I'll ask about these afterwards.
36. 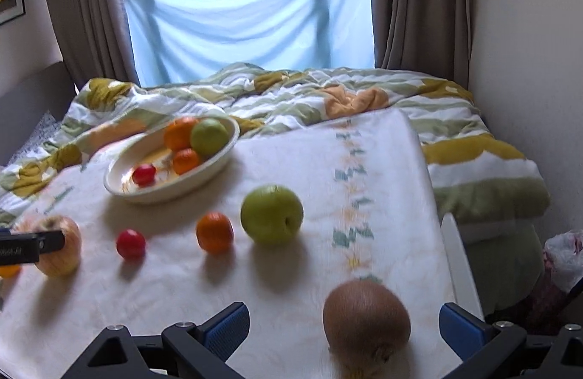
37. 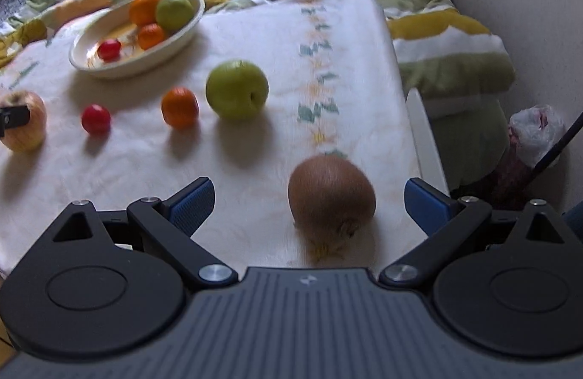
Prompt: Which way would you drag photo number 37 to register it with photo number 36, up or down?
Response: down

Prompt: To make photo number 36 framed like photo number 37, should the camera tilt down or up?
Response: down

